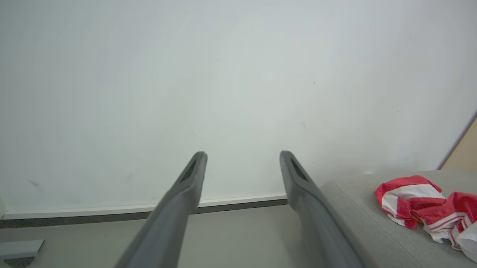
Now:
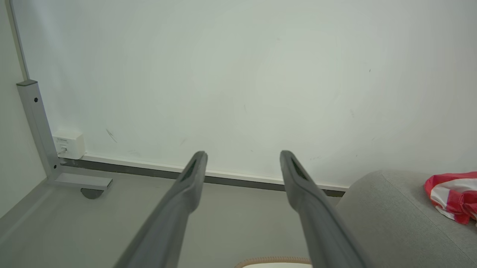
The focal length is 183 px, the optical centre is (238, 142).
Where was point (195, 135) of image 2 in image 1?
[142, 170]
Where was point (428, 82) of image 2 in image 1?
[366, 87]
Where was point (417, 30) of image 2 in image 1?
[352, 41]
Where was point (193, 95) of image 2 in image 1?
[131, 127]
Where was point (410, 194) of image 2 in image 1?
[364, 204]
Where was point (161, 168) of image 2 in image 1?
[107, 211]
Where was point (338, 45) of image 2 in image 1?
[281, 62]
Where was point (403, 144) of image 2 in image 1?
[352, 145]
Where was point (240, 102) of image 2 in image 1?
[187, 128]
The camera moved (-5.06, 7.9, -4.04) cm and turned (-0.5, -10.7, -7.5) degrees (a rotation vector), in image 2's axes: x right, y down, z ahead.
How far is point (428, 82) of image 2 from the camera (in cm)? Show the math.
Same point in image 1: (366, 87)
Lens distortion: too large to triangulate
Depth ≈ 65.9 cm
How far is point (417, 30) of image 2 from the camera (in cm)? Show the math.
Same point in image 1: (352, 41)
Lens distortion: too large to triangulate
Depth ≈ 56.6 cm
